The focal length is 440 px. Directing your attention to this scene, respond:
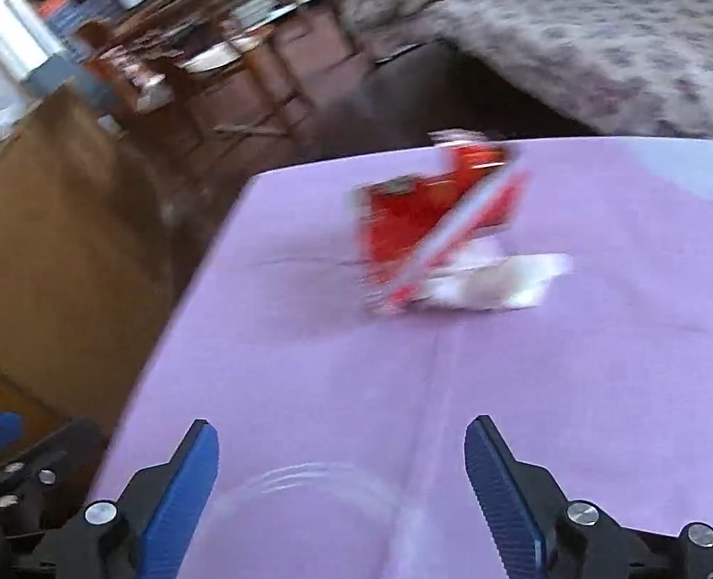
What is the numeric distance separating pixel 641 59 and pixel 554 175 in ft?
1.791

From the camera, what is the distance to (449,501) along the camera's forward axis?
0.177 meters

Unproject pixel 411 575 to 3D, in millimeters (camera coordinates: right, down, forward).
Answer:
(25, 124, 161)

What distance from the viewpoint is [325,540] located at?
18.6 centimetres

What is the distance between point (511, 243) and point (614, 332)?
0.277ft

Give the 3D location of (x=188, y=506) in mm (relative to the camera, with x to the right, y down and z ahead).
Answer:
(-38, 49, 86)

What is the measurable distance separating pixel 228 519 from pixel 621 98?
2.579 ft

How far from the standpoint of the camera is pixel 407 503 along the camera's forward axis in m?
0.183

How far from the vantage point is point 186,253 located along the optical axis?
1.375m

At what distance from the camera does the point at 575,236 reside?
0.235 metres

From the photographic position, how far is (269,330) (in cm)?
28.6

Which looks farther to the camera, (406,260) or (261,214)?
(261,214)

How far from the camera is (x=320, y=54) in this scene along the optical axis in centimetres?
207.6

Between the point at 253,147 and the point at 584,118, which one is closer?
the point at 584,118

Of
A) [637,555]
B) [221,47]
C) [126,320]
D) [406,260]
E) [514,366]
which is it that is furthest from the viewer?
[221,47]

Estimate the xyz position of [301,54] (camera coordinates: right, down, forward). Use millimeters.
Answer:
(-299, -1323, 2203)

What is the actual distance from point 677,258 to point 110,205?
126.2 cm

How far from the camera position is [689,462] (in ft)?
0.457

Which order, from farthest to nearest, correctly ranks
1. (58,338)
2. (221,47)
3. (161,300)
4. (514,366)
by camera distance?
(221,47), (161,300), (58,338), (514,366)

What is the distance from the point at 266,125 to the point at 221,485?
1564 millimetres

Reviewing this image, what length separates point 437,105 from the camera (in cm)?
133.8

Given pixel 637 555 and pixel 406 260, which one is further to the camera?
pixel 406 260

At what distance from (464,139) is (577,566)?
0.626ft
